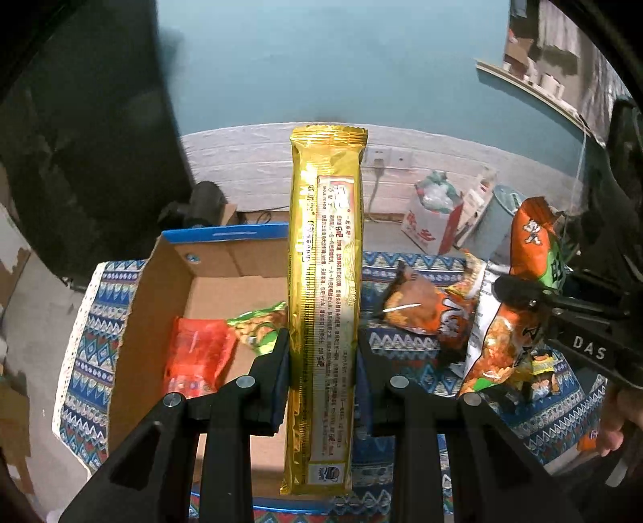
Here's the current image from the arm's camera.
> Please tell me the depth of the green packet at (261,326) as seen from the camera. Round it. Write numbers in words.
Twenty-eight centimetres
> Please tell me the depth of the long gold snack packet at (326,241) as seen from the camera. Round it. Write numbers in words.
Eleven centimetres
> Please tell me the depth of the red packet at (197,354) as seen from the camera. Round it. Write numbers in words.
Twenty-eight centimetres
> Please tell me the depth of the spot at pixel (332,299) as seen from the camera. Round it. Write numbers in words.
Ten centimetres
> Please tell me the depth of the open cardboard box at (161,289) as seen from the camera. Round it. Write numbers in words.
Twenty-nine centimetres
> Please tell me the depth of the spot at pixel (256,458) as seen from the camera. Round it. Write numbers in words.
Twenty-three centimetres
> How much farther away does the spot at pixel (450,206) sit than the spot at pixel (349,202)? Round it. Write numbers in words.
Sixty-one centimetres
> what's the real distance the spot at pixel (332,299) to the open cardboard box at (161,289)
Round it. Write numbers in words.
Twenty-nine centimetres
